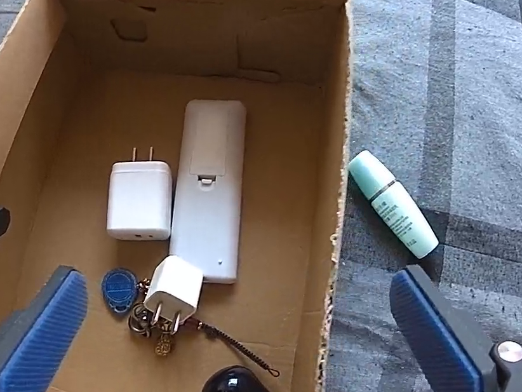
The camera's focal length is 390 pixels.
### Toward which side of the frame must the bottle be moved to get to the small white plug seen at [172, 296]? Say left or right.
left

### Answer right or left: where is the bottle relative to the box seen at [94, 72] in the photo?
right

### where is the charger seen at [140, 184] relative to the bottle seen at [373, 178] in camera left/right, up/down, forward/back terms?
0.161 metres to the left / 0.003 metres down / 0.005 metres back

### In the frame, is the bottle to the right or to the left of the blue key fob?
right

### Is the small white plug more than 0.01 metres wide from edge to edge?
yes

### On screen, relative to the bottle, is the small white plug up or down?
down

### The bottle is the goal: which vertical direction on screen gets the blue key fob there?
up

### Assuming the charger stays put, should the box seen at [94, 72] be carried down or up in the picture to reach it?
down

